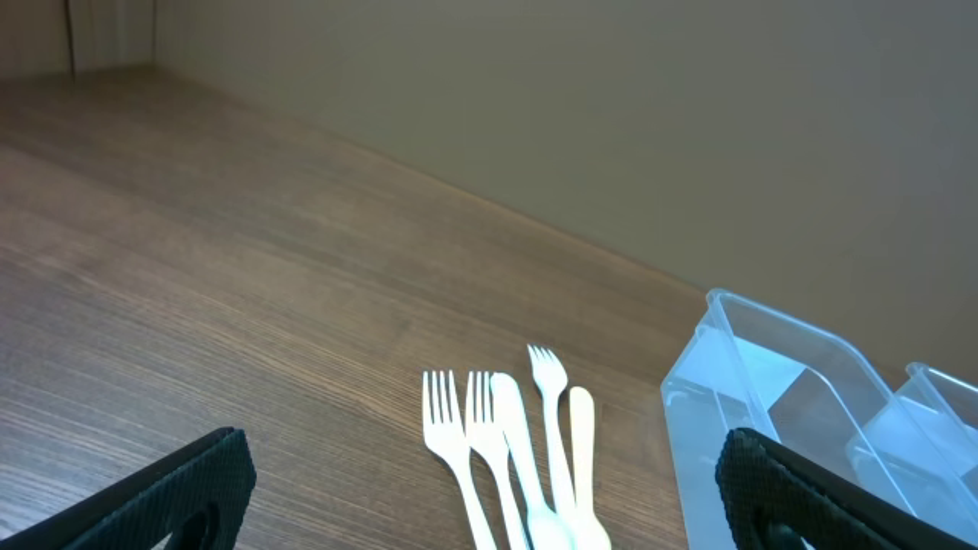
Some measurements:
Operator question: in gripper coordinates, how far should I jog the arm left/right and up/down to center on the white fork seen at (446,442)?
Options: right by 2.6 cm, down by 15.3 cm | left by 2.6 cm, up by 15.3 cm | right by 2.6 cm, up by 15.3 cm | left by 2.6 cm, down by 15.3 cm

left by 2.6 cm, down by 15.3 cm

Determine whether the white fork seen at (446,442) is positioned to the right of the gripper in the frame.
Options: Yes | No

No

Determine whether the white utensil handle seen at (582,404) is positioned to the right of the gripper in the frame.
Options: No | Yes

Yes

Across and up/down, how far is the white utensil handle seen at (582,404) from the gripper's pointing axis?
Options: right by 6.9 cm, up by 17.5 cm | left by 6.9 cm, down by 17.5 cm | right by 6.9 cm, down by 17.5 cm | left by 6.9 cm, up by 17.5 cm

right by 6.9 cm, down by 17.5 cm

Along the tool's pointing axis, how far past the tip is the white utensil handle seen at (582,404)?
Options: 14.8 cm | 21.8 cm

21.8 cm

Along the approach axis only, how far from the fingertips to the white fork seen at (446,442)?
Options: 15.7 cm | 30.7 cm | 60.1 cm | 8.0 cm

15.7 cm

